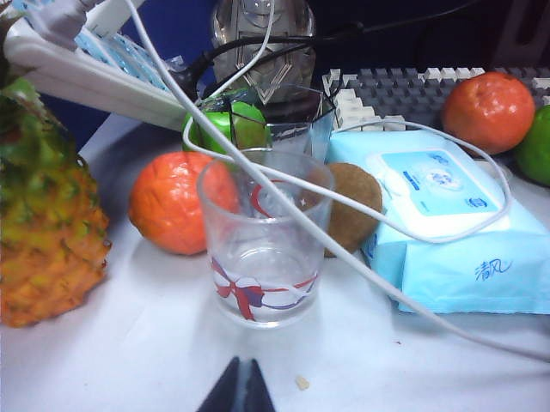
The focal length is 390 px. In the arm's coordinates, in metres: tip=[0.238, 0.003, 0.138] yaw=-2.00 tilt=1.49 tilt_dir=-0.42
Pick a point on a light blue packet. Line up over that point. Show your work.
Light blue packet: at (493, 270)
Going straight down, the gripper lands: below the picture
Offset right in the picture ≈ 0.136 m
Offset up in the picture ≈ 0.125 m
Picture right, in the arm's axes = (cos(yaw), sin(yaw)) = (cos(-2.00), sin(-2.00)) = (-0.416, -0.909)
Picture up, in the arm's axes = (-sin(yaw), cos(yaw)) = (0.909, -0.416)
Move = offset right × picture right + offset up × picture up = 0.136 × (-0.416, -0.909) + 0.125 × (0.909, -0.416) = (0.057, -0.176) m
New position = tip + move = (0.238, 0.003) + (0.057, -0.176) = (0.295, -0.173) m
Distance to move = √(0.057² + (-0.176)²) = 0.185 m
Lined up to begin with (within 0.02 m)? 0.185 ≥ 0.02, so no
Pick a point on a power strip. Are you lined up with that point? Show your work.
Power strip: at (109, 75)
Going straight down, the gripper lands: below the picture
Offset right in the picture ≈ -0.117 m
Offset up in the picture ≈ 0.225 m
Picture right, in the arm's axes = (cos(yaw), sin(yaw)) = (cos(-2.00), sin(-2.00)) = (-0.416, -0.909)
Picture up, in the arm's axes = (-sin(yaw), cos(yaw)) = (0.909, -0.416)
Move = offset right × picture right + offset up × picture up = -0.117 × (-0.416, -0.909) + 0.225 × (0.909, -0.416) = (0.253, 0.013) m
New position = tip + move = (0.238, 0.003) + (0.253, 0.013) = (0.491, 0.016) m
Distance to move = √(0.253² + 0.013²) = 0.253 m
Lined up (within 0.02 m)? 0.253 ≥ 0.02, so no
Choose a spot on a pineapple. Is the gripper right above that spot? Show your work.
Pineapple: at (54, 244)
Going straight down, the gripper lands: below the picture
Offset right in the picture ≈ -0.122 m
Offset up in the picture ≈ 0.112 m
Picture right, in the arm's axes = (cos(yaw), sin(yaw)) = (cos(-2.00), sin(-2.00)) = (-0.416, -0.909)
Picture up, in the arm's axes = (-sin(yaw), cos(yaw)) = (0.909, -0.416)
Move = offset right × picture right + offset up × picture up = -0.122 × (-0.416, -0.909) + 0.112 × (0.909, -0.416) = (0.153, 0.064) m
New position = tip + move = (0.238, 0.003) + (0.153, 0.064) = (0.391, 0.067) m
Distance to move = √(0.153² + 0.064²) = 0.166 m
Lined up (within 0.02 m)? 0.166 ≥ 0.02, so no
